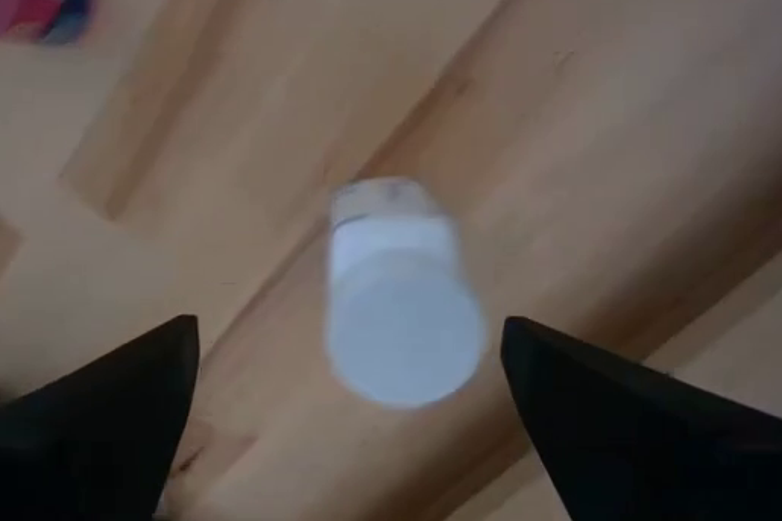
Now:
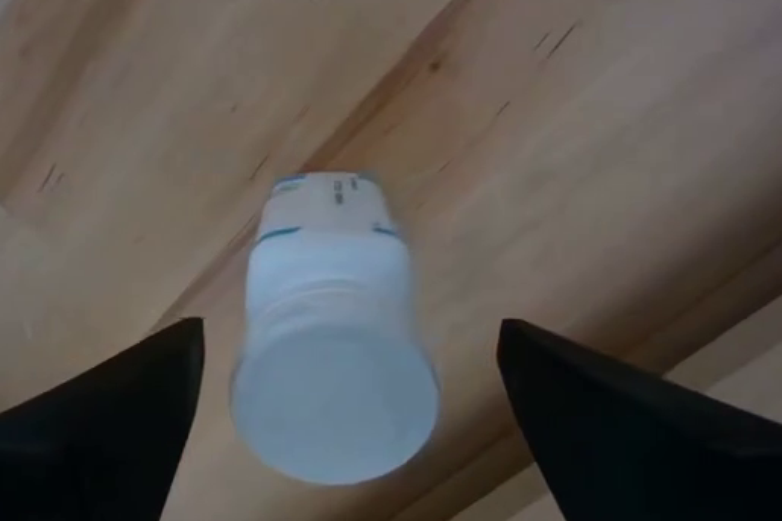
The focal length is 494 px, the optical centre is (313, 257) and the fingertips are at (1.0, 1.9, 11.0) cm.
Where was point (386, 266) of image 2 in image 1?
[435, 240]
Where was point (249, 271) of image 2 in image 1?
[330, 250]
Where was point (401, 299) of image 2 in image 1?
[449, 263]
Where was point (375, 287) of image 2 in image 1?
[429, 254]
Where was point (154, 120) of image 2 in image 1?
[235, 148]
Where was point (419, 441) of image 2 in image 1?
[468, 368]
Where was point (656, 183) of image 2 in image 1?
[652, 177]
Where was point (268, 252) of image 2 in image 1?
[345, 234]
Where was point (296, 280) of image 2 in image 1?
[369, 251]
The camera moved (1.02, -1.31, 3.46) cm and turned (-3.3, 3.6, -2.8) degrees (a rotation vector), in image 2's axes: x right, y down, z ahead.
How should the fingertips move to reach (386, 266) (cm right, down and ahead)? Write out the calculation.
In image 1: (435, 240)
Lens distortion: small
Corrected for the turn = (435, 240) rotated by (3.3, -3.6, 2.8) degrees = (404, 217)
Parallax in y = 217 - 266 = -49 px
Pixels from centre = 217 - 257 = -40 px
Depth = (focal length · move down - pixels from centre · move ahead) / parallax = (494 · (-1.31) - (-40) · 3.46) / (-49) = (-647.14 - (-138.4)) / (-49) = -508.74 / (-49) = 10.4 cm
Right of the camera = (x - centre x) · depth / focal length = (386 - 313) · 10.4 / 494 = 1.5 cm
Down from the camera = (y - centre y) · depth / focal length = (266 - 257) · 10.4 / 494 = 0.2 cm
From the fingertips = (right, down, depth) - fingertips = (1.5, 0.2, 10.4) - (1.0, 1.9, 11.0) = (0.5, -1.7, -0.6) cm
Between the fingers? maybe
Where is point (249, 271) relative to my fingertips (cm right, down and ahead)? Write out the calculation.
In image 1: (330, 250)
Lens distortion: small
Corrected for the turn = (330, 250) rotated by (3.3, -3.6, 2.8) degrees = (300, 222)
Parallax in x = 300 - 249 = 51 px
Pixels from centre = 300 - 313 = -13 px
Depth = (focal length · move right - pixels from centre · move ahead) / parallax = (494 · 1.02 - (-13) · 3.46) / 51 = (503.88 - (-44.98)) / 51 = 548.86 / 51 = 10.8 cm
Right of the camera = (x - centre x) · depth / focal length = (249 - 313) · 10.8 / 494 = -1.4 cm
Down from the camera = (y - centre y) · depth / focal length = (271 - 257) · 10.8 / 494 = 0.3 cm
From the fingertips = (right, down, depth) - fingertips = (-1.4, 0.3, 10.8) - (1.0, 1.9, 11.0) = (-2.4, -1.6, -0.2) cm
Between the fingers? maybe
